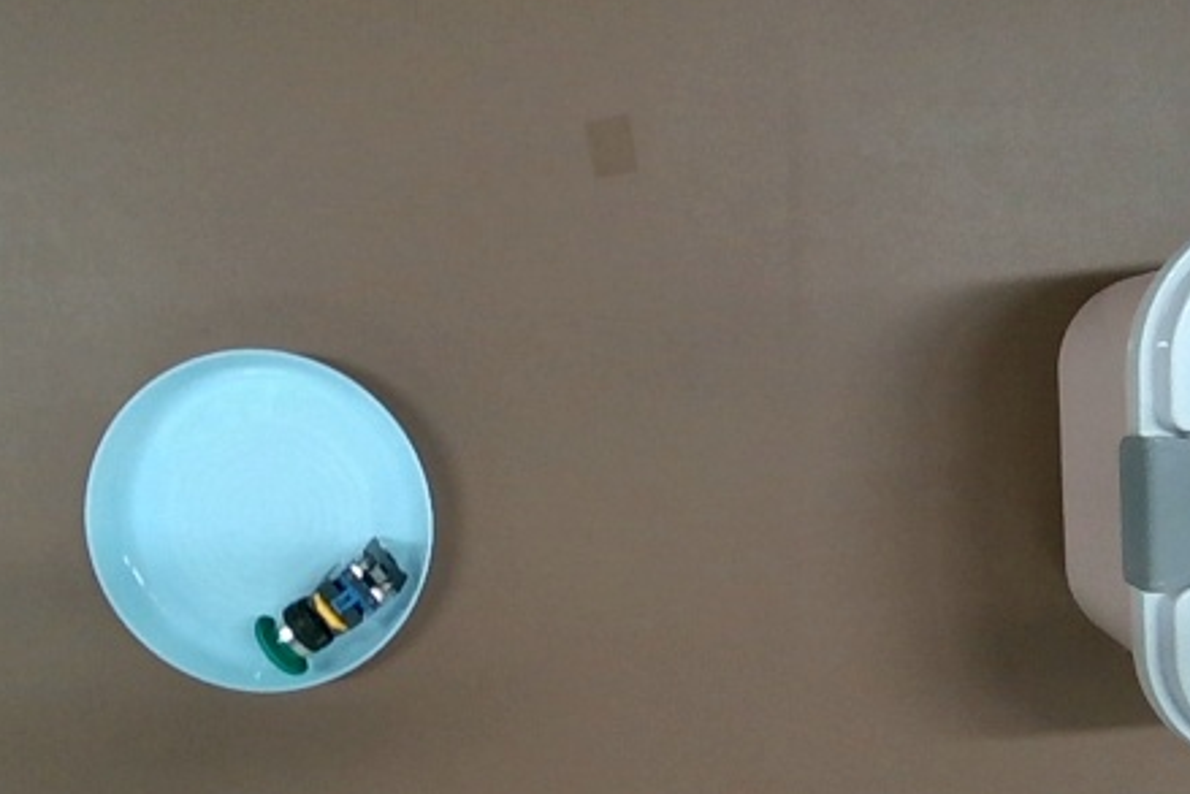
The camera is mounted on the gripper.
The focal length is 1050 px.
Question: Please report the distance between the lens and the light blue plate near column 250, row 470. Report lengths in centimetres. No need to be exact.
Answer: Approximately 57 cm.

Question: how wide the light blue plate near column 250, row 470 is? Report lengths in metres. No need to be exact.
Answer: Approximately 0.19 m.

